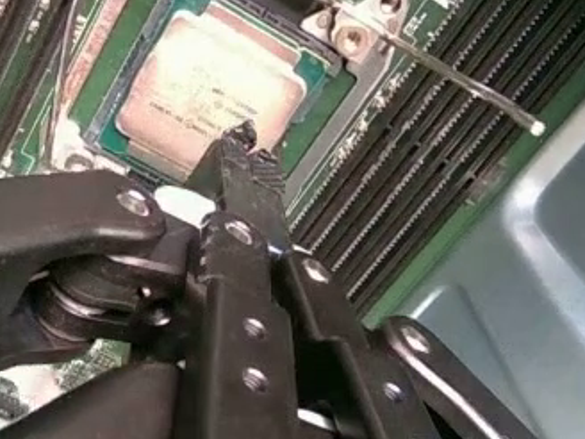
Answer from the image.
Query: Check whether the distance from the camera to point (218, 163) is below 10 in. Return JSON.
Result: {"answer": true}
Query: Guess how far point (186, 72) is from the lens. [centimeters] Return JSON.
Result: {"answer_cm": 18.8}
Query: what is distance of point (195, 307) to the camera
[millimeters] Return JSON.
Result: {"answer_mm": 99}
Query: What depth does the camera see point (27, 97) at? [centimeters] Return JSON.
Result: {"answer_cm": 19.1}
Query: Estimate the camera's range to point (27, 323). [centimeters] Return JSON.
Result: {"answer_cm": 10.4}
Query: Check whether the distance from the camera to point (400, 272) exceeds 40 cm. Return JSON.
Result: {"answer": false}
